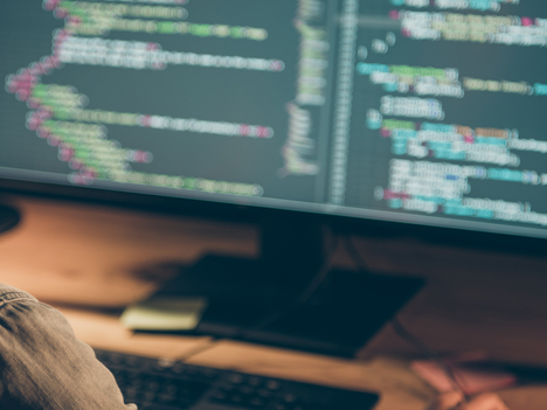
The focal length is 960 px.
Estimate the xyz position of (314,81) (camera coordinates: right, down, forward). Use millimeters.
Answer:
(44, -134, 1050)

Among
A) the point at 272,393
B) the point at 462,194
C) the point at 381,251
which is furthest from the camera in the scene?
the point at 381,251

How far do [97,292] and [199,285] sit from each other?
0.12 m

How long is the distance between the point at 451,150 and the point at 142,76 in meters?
0.35

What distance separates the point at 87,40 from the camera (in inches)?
43.2

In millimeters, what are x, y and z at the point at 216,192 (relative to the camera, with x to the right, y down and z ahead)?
(-65, -15, 1099)

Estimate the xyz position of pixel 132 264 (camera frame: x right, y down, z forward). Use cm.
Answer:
(-19, 8, 125)

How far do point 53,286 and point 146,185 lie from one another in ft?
0.58

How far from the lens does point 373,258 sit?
134cm

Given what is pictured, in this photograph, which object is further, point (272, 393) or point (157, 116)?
point (157, 116)

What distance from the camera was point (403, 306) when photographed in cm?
116

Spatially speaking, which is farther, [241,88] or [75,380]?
[241,88]

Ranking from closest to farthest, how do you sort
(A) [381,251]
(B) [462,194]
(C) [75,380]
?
1. (C) [75,380]
2. (B) [462,194]
3. (A) [381,251]

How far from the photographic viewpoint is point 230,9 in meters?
1.06

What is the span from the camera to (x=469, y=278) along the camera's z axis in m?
1.28

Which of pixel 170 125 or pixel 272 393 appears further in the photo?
pixel 170 125

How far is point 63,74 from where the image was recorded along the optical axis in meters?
1.11

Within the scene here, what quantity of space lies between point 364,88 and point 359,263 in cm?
33

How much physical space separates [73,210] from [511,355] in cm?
72

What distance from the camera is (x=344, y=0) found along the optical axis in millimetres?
1025

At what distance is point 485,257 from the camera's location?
1.37 meters

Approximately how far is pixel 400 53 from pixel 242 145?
20 centimetres

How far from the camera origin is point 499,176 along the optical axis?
3.35 ft
